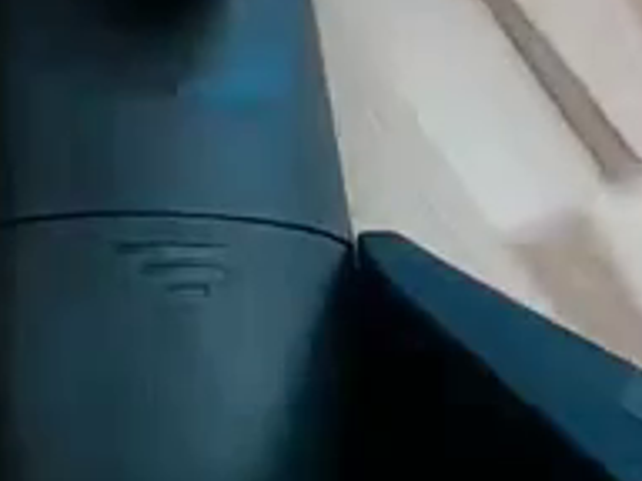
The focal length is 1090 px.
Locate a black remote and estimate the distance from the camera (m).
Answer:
[138, 131], 0.094 m

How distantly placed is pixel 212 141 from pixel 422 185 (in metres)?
0.077

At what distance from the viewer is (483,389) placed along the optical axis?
0.082 metres

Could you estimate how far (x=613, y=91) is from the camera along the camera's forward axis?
0.567 feet

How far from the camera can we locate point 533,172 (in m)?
0.169

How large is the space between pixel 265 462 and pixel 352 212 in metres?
0.084

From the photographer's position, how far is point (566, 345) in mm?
87

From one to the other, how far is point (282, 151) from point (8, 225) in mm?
25

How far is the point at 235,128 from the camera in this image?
9.7cm

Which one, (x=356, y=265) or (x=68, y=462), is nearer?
(x=68, y=462)

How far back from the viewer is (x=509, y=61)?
17.5 centimetres

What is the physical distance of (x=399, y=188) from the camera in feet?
0.553

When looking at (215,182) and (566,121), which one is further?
(566,121)

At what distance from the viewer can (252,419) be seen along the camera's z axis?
3.42 inches

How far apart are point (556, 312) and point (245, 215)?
7.9 cm

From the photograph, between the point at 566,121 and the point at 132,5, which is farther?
the point at 566,121

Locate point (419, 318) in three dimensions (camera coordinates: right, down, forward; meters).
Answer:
(0.007, 0.006, 0.091)

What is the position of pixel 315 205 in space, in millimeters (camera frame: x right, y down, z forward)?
(-1, -3, 100)
